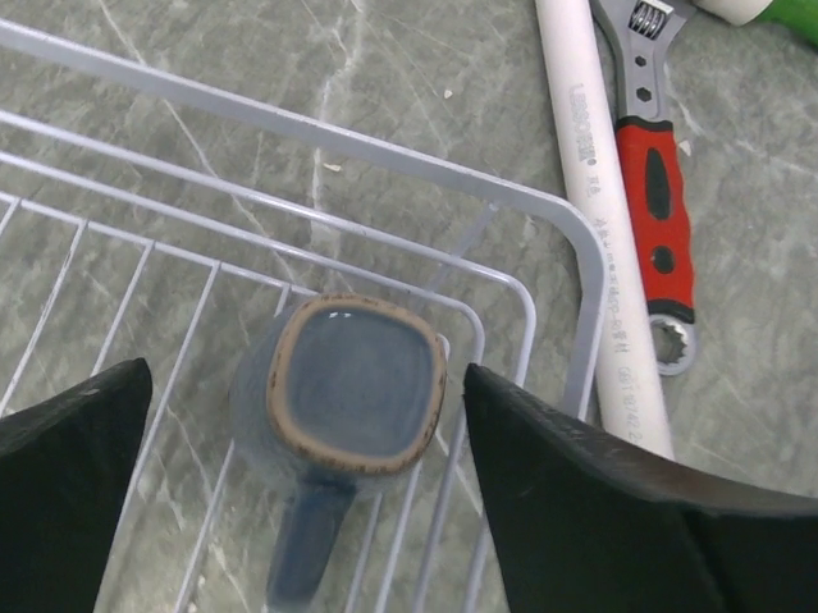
Query: Under the convention that brightness falls off with distance from the lens in a depth image, which object shows up more dimly, the small grey mug near (336,393) or the red-handled wrench near (671,274)?
Result: the red-handled wrench
Query: Compared with the small grey mug near (336,393), does the red-handled wrench near (671,274) have more room between it and the photo's bottom edge?
Result: yes
Query: If something is placed just right of the red-handled wrench near (671,274) in the picture, is it on the side of the red-handled wrench near (671,274) that faces the small grey mug near (336,393)?
Result: no
Query: Putting the red-handled wrench near (671,274) and the small grey mug near (336,393) in a lunchbox without changing their sideways order in the image, on which side does the red-handled wrench near (671,274) end up: right or left?
Result: right
